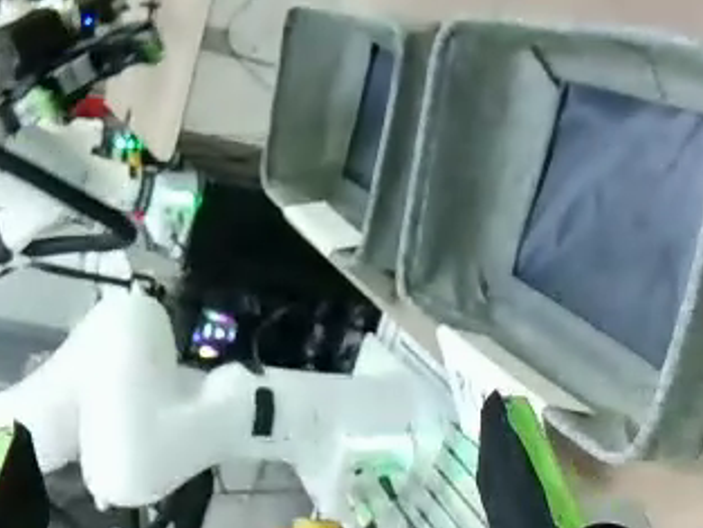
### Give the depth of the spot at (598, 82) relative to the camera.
About 569 millimetres

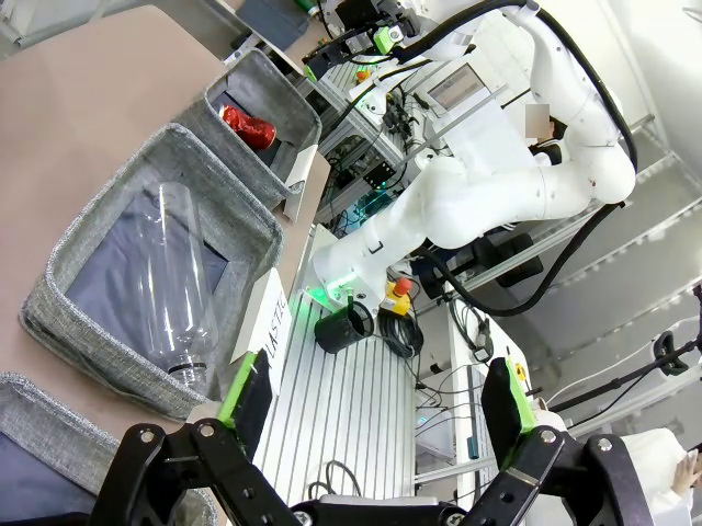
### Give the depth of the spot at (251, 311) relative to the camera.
About 459 millimetres

